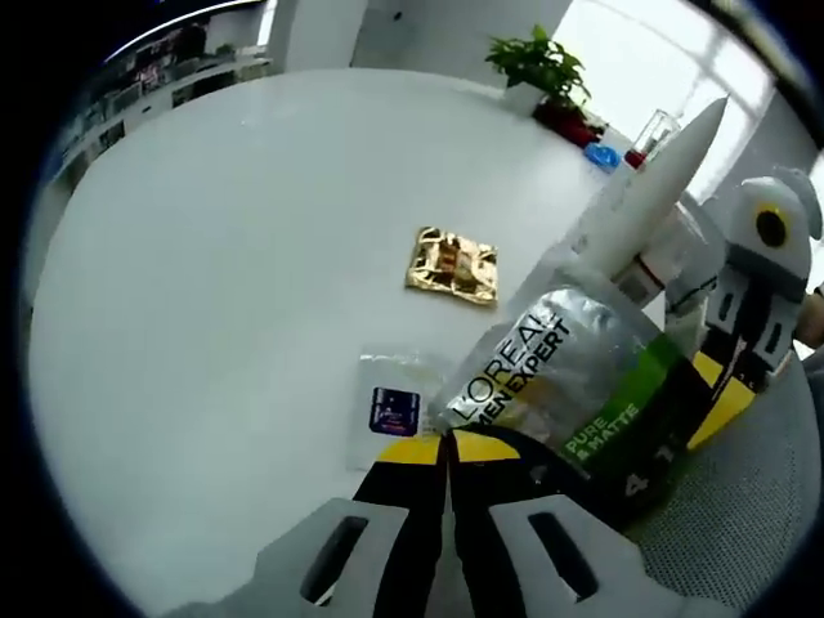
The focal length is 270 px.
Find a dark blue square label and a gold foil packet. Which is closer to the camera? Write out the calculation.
Dark blue square label: at (395, 408), depth ~ 12.4 cm
Gold foil packet: at (453, 264), depth ~ 18.6 cm
Depths: 12.4 < 18.6
Closer to the camera: dark blue square label
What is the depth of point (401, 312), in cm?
15.4
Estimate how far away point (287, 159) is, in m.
0.21
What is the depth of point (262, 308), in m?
0.13
